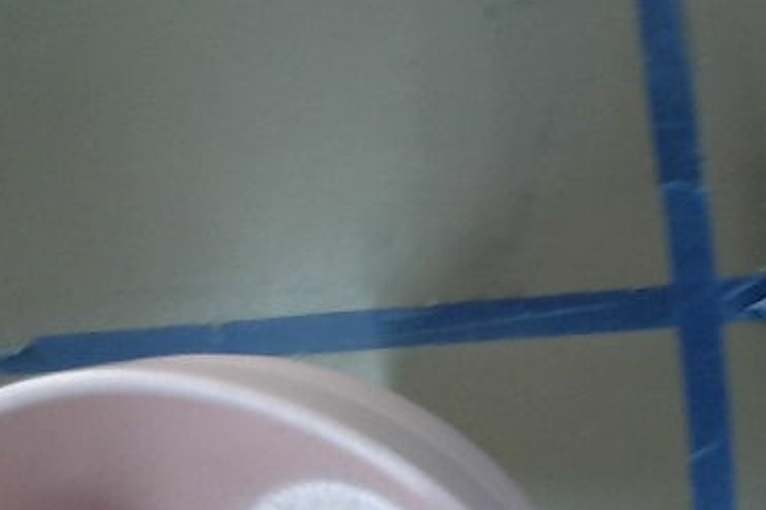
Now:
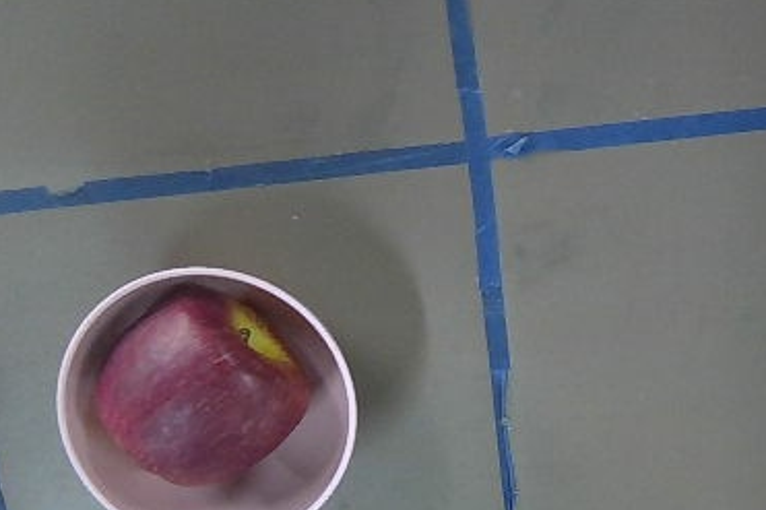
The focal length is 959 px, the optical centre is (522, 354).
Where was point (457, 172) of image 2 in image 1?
[657, 343]
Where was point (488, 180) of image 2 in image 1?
[717, 361]
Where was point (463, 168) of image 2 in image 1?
[669, 336]
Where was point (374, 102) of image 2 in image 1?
[497, 210]
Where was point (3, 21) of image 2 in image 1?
out of view
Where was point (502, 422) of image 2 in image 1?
out of view
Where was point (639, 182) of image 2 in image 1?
out of view
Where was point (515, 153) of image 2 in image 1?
out of view
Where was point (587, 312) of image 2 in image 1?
out of view
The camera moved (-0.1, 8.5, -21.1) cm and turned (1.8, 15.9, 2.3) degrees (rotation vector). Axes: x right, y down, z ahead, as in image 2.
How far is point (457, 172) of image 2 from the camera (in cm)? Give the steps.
Match in image 1: (657, 343)
Lens distortion: small
With the camera's turn undone = (657, 343) rotated by (-1.8, -15.9, -2.3) degrees = (389, 373)
Parallax in y = 373 - 172 = 201 px
Pixels from centre = 373 - 354 = 19 px
Depth = (focal length · move down - pixels from centre · move ahead) / parallax = (959 · 8.5 - 19 · (-21.1)) / 201 = (8151.5 - (-400.9)) / 201 = 8552.4 / 201 = 42.5 cm
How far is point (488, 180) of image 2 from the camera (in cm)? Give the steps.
Match in image 1: (717, 361)
Lens distortion: small
With the camera's turn undone = (717, 361) rotated by (-1.8, -15.9, -2.3) degrees = (449, 389)
Parallax in y = 389 - 180 = 209 px
Pixels from centre = 389 - 354 = 35 px
Depth = (focal length · move down - pixels from centre · move ahead) / parallax = (959 · 8.5 - 35 · (-21.1)) / 209 = (8151.5 - (-738.5)) / 209 = 8890 / 209 = 42.5 cm
